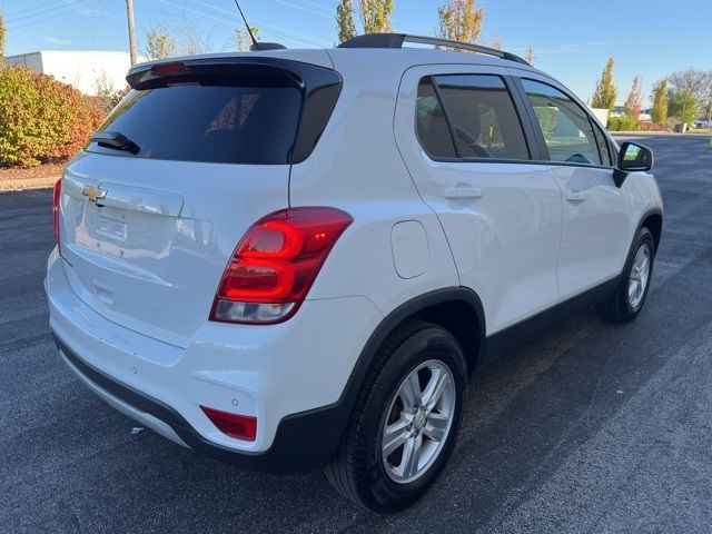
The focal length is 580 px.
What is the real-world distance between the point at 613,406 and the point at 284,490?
1.97 metres

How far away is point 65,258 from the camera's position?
2.67 metres

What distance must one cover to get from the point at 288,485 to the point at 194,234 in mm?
1318

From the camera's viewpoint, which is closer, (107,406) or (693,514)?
(693,514)

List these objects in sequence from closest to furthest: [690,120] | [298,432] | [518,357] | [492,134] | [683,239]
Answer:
[298,432]
[492,134]
[518,357]
[683,239]
[690,120]

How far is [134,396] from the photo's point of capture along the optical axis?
2.16m

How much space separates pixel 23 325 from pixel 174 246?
3148 millimetres

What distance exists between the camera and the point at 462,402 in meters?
2.68

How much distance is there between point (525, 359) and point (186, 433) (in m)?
2.63

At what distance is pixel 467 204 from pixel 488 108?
70 cm

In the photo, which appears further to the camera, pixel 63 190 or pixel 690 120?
pixel 690 120

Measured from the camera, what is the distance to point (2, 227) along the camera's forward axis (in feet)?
27.6

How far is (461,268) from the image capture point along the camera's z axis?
246 cm

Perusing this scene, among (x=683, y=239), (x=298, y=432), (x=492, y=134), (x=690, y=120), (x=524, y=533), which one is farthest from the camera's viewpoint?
(x=690, y=120)

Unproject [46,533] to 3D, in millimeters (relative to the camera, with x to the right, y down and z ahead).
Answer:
(-1245, 1071, 2326)

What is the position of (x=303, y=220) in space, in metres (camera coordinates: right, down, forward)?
(-0.17, -0.15, 1.90)

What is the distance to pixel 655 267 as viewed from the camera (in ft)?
21.0

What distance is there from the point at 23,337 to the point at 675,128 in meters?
77.1

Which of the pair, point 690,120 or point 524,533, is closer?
point 524,533

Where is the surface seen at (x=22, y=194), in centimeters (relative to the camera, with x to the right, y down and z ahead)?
(-678, -148, 1177)

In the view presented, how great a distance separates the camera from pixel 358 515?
96.5 inches

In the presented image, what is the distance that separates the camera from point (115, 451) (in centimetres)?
288

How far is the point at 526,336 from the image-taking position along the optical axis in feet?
10.3
